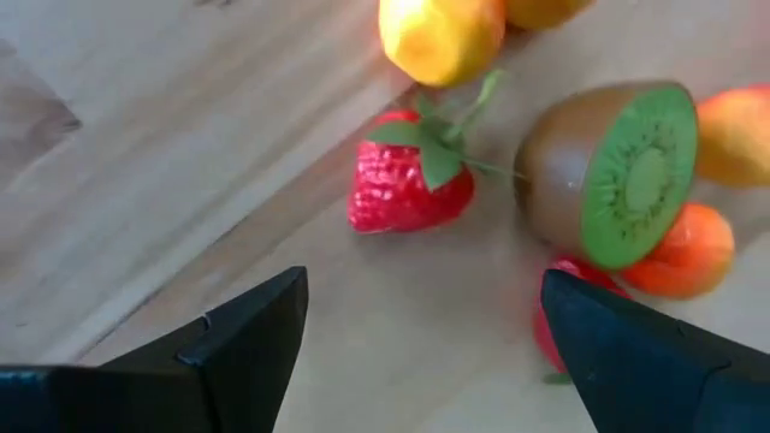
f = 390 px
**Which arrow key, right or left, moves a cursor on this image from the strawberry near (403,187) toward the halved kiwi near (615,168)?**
right

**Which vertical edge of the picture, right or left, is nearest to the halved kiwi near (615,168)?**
right

